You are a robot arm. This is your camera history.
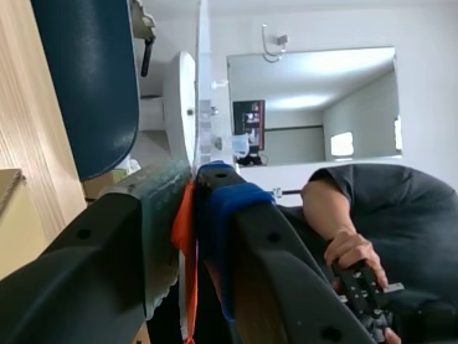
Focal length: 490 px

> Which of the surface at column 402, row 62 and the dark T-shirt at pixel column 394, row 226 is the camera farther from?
The farther one is the surface at column 402, row 62.
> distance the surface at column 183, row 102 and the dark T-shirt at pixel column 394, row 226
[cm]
Around 137 cm.
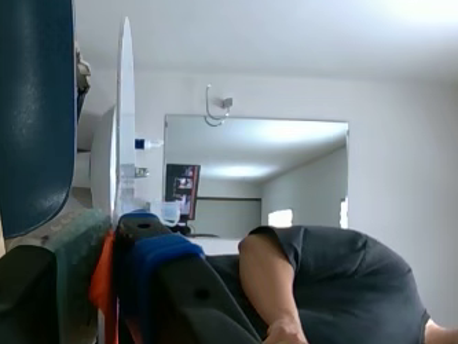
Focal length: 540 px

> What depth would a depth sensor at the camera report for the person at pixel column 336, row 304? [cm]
102 cm, roughly.
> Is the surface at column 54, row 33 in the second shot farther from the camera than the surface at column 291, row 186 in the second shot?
No
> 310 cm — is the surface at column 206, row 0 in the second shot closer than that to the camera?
Yes
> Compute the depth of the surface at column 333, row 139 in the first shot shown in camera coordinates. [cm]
The surface at column 333, row 139 in the first shot shown sits about 289 cm away.
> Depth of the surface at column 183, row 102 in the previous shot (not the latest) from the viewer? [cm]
220 cm.
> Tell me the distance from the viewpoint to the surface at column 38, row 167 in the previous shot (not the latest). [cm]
46 cm.
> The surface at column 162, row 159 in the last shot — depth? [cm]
I'd say 254 cm.
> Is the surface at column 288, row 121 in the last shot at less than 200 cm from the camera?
No
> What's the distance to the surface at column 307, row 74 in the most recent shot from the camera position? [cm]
It's 258 cm away.
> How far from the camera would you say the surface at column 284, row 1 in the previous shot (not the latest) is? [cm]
233 cm.
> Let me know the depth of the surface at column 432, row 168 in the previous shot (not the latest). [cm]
About 243 cm.
